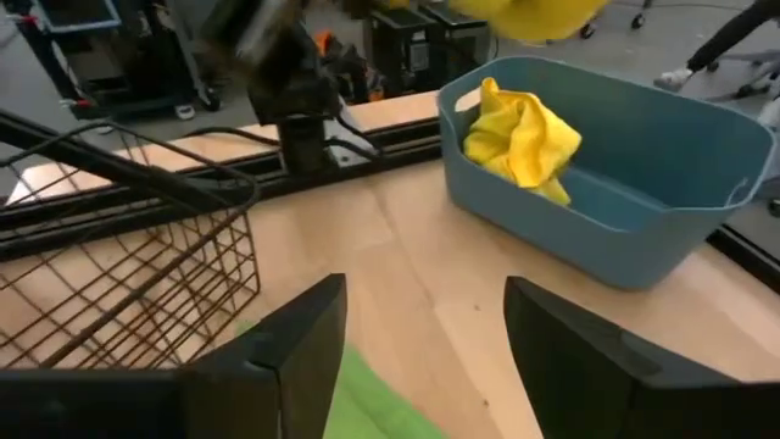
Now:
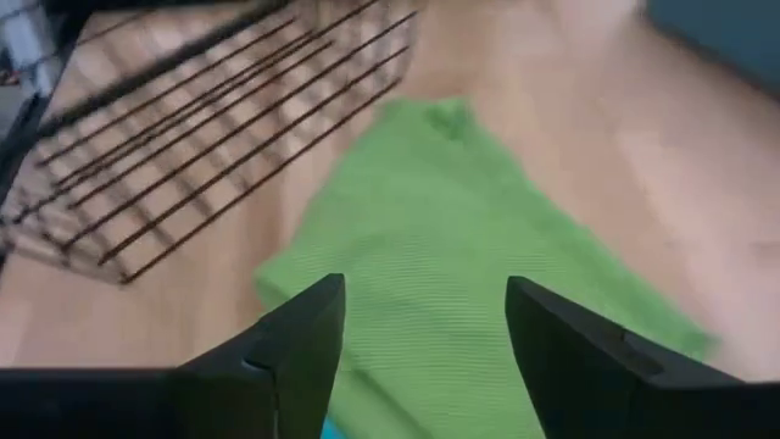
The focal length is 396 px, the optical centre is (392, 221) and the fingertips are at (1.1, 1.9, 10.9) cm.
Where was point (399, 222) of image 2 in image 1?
out of view
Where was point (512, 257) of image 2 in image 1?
out of view
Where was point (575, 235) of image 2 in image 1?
[397, 417]
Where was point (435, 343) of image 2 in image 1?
out of view
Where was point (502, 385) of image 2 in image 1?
out of view
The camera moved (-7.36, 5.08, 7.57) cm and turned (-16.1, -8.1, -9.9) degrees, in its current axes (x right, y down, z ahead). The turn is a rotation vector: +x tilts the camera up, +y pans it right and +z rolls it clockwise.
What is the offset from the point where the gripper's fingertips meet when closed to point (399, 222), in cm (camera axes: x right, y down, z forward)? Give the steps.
Match in image 1: out of view, so can't triangulate
Depth ~ 20.4 cm
Right of the camera = (x - centre x) * depth / focal length = (399 - 392) * 20.4 / 396 = 0.4 cm
Down from the camera = (y - centre y) * depth / focal length = (222 - 221) * 20.4 / 396 = 0.1 cm
From the fingertips = (right, down, depth) - fingertips = (0.4, 0.1, 20.4) - (1.1, 1.9, 10.9) = (-0.7, -1.8, 9.5) cm
Between the fingers? no
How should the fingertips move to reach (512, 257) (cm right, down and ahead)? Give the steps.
Match in image 1: out of view, so can't triangulate
Depth ~ 20.0 cm
Right of the camera = (x - centre x) * depth / focal length = (512 - 392) * 20.0 / 396 = 6.1 cm
Down from the camera = (y - centre y) * depth / focal length = (257 - 221) * 20.0 / 396 = 1.8 cm
From the fingertips = (right, down, depth) - fingertips = (6.1, 1.8, 20.0) - (1.1, 1.9, 10.9) = (5.0, -0.1, 9.1) cm
Between the fingers? no
